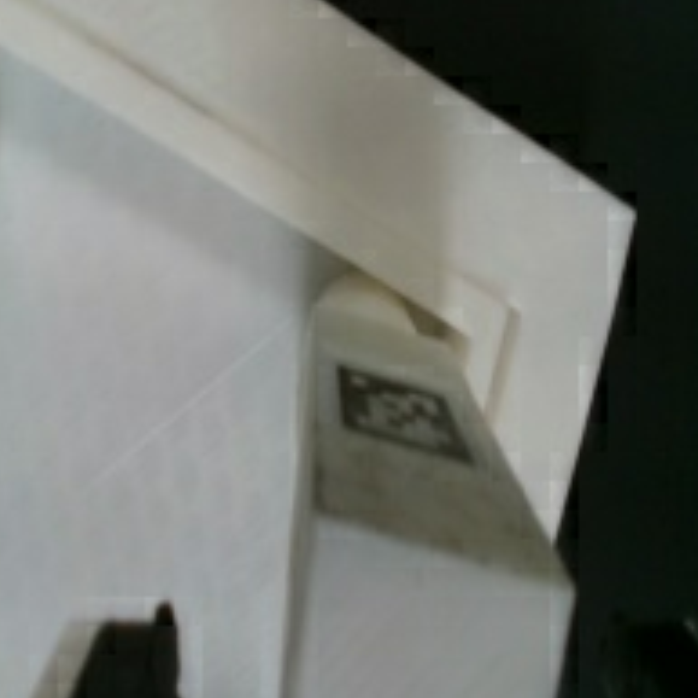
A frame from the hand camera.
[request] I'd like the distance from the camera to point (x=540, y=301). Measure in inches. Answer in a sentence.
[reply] Point (x=540, y=301) sits 5.1 in from the camera.
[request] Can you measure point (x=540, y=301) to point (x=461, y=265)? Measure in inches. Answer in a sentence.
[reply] The vector from point (x=540, y=301) to point (x=461, y=265) has a length of 0.7 in.
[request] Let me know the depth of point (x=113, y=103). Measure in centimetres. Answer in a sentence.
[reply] From the lens, point (x=113, y=103) is about 12.2 cm away.
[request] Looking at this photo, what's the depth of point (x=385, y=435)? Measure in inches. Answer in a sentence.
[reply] Relative to the camera, point (x=385, y=435) sits at a depth of 3.3 in.
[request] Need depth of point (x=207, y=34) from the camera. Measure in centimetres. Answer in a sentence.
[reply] The z-distance from the camera to point (x=207, y=34) is 12.0 cm.
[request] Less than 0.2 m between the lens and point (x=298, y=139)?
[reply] Yep
